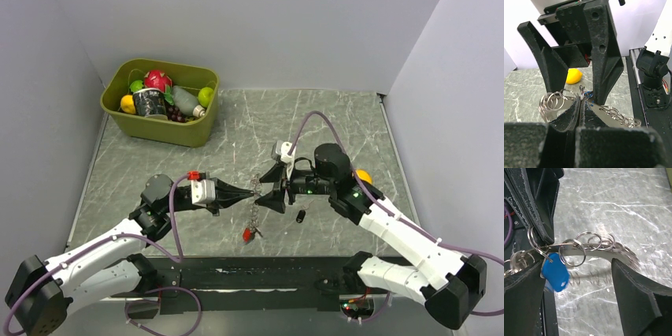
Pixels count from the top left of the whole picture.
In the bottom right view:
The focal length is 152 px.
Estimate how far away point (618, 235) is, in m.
0.423
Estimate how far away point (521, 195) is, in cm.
11.3
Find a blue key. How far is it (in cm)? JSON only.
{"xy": [554, 272], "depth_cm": 12.4}
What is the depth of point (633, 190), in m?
0.480
